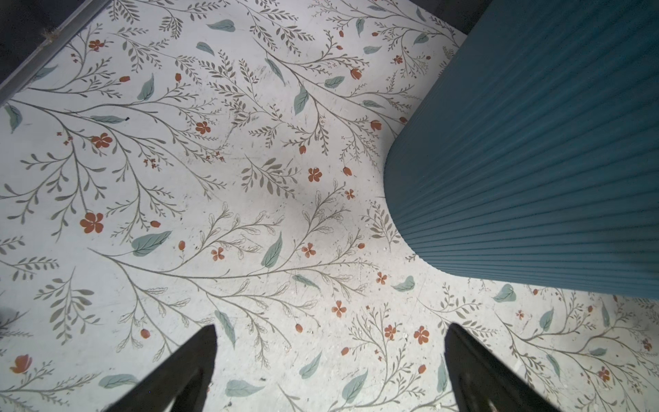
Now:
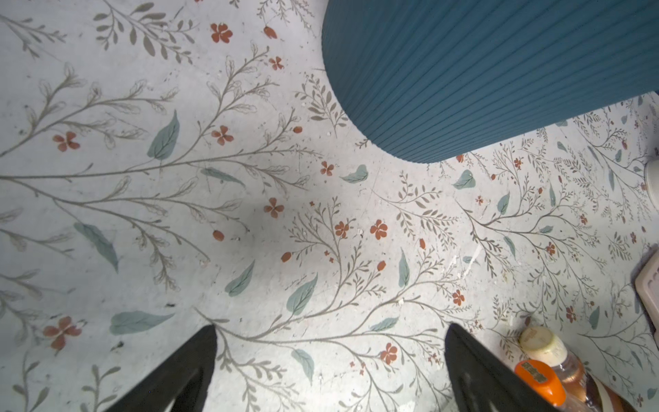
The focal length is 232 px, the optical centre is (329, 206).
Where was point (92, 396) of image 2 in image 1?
out of view
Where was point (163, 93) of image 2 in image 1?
[275, 219]
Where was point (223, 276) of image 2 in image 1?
[299, 361]
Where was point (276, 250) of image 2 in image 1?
[338, 345]
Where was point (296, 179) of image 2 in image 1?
[357, 286]
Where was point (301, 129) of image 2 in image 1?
[363, 245]
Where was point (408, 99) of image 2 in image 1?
[452, 248]
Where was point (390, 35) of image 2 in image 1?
[439, 212]
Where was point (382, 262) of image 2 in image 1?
[423, 365]
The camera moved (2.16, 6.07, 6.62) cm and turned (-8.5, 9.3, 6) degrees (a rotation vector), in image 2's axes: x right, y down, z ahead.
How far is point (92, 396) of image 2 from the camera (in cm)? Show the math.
In image 1: out of view, so can't triangulate
Depth ≈ 12.9 cm
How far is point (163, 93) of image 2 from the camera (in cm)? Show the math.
In image 1: (275, 219)
Lens distortion: small, but non-square pixels can throw off triangulation
Depth ≈ 16.3 cm
